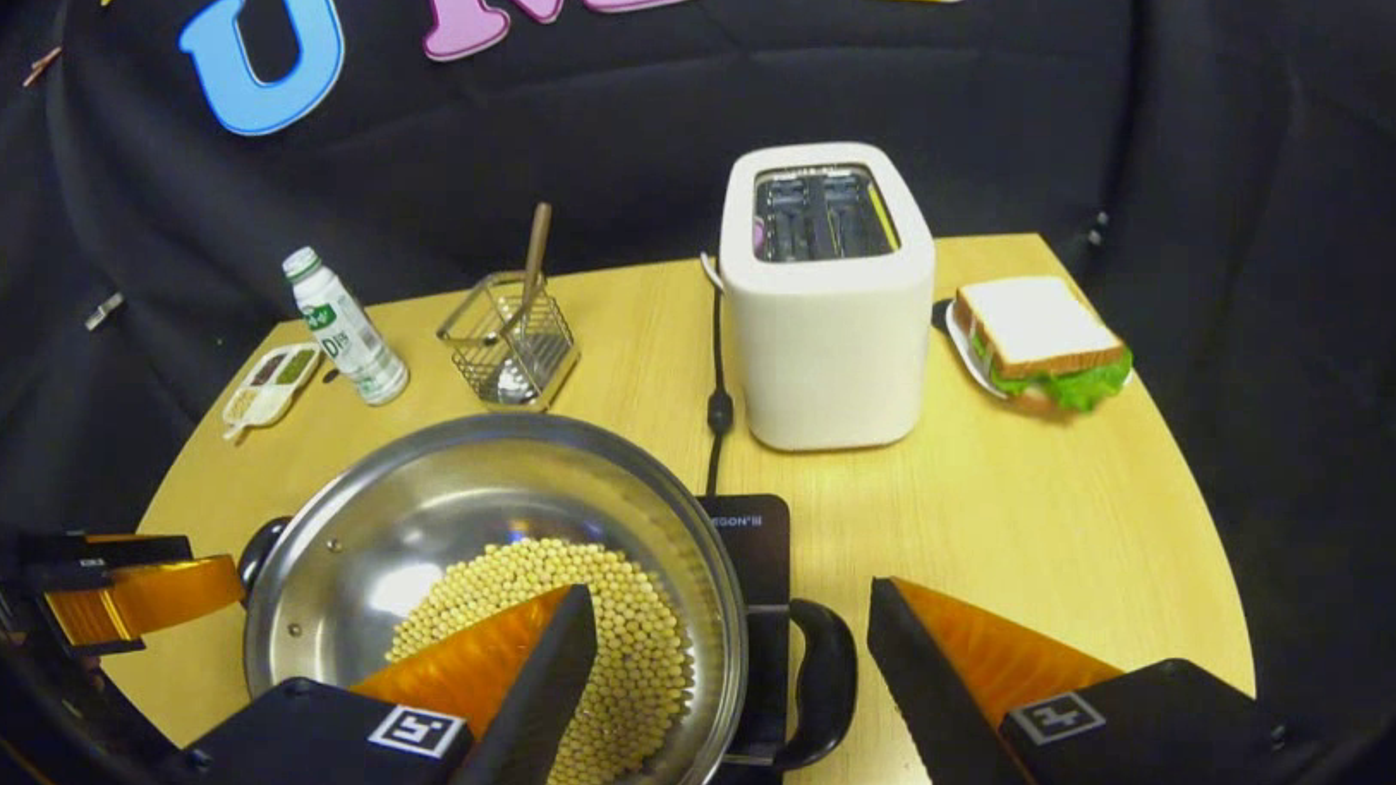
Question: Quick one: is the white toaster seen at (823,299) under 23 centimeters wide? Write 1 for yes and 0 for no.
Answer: 1

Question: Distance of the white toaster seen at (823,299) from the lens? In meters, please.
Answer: Somewhere near 0.274 meters.

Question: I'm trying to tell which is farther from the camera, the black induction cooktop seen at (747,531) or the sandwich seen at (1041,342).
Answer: the sandwich

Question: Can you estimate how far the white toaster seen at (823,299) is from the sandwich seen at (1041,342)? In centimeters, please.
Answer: That's roughly 19.0 centimeters.

